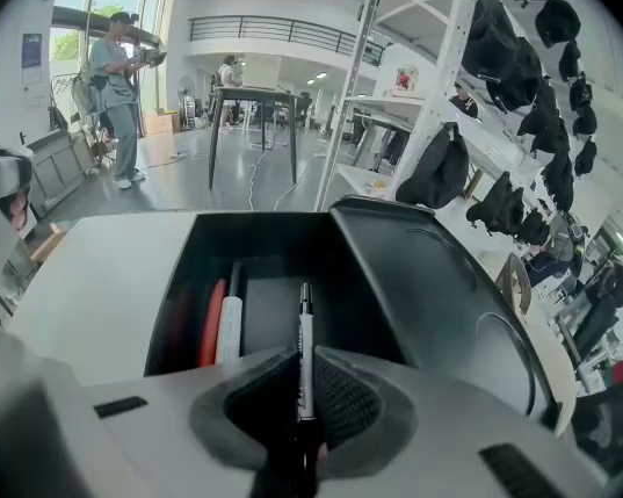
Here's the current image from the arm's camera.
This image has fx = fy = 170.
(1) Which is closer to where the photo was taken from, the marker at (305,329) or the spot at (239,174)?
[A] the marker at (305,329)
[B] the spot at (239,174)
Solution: A
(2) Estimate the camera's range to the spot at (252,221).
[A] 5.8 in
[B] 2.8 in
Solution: A
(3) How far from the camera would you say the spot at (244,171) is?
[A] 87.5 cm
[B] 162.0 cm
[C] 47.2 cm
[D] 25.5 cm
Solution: B
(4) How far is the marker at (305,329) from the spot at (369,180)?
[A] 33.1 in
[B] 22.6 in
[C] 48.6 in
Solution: A
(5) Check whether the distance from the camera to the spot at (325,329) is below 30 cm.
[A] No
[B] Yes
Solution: B
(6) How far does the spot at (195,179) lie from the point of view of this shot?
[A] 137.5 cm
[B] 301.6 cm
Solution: A
